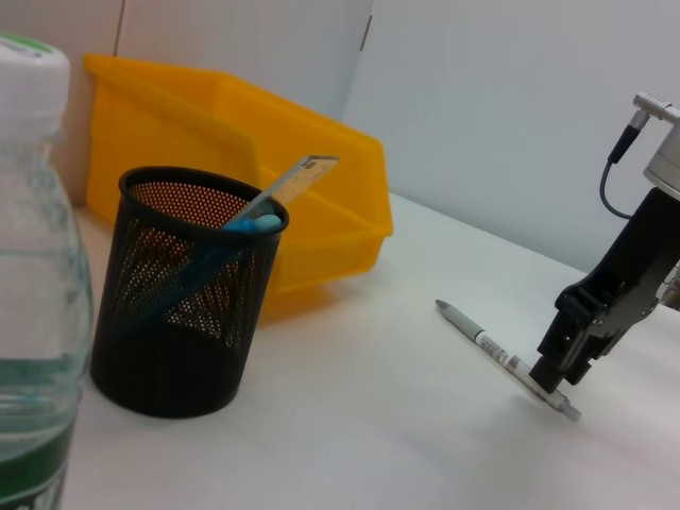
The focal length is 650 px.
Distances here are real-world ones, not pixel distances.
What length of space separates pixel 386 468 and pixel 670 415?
0.270 metres

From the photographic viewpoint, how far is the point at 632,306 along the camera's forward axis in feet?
1.295

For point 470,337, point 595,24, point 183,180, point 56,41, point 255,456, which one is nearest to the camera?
point 255,456

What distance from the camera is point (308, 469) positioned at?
0.316 m

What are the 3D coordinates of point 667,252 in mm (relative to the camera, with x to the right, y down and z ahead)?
(188, -3, 367)

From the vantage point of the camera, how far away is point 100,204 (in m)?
0.511

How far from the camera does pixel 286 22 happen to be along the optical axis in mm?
673

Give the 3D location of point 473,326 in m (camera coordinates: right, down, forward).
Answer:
(0.112, 0.055, 0.517)

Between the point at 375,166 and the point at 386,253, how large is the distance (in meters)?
0.161

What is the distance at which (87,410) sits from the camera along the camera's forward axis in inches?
12.21

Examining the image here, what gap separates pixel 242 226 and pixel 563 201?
59.1cm

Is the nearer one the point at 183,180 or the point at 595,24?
the point at 183,180

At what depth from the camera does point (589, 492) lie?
366mm

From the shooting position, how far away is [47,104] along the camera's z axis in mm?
145

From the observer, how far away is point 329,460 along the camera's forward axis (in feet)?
1.070

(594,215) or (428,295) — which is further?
(594,215)

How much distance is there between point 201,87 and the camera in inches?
22.10

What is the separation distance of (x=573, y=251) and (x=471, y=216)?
0.130 metres

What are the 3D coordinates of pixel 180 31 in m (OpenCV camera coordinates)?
(-0.128, -0.191, 0.550)

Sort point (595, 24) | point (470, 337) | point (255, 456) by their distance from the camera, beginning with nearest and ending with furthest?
point (255, 456) < point (470, 337) < point (595, 24)

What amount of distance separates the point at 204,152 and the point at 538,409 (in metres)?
0.279

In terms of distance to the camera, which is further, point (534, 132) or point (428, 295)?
point (534, 132)

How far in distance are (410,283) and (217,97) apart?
239mm
